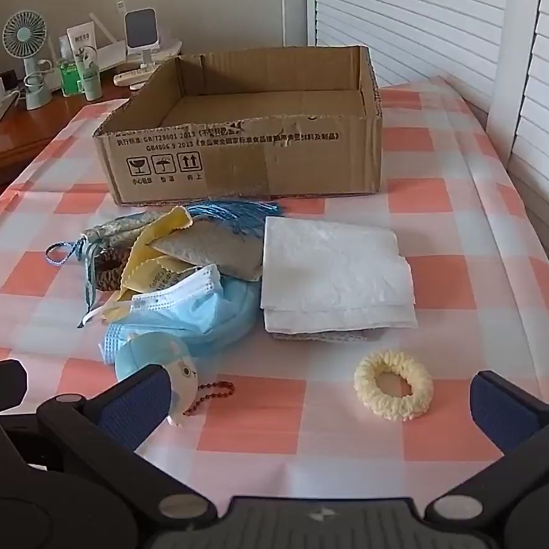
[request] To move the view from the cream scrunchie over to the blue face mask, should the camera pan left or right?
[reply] Left
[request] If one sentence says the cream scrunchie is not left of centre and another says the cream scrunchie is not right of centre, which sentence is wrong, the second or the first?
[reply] The second
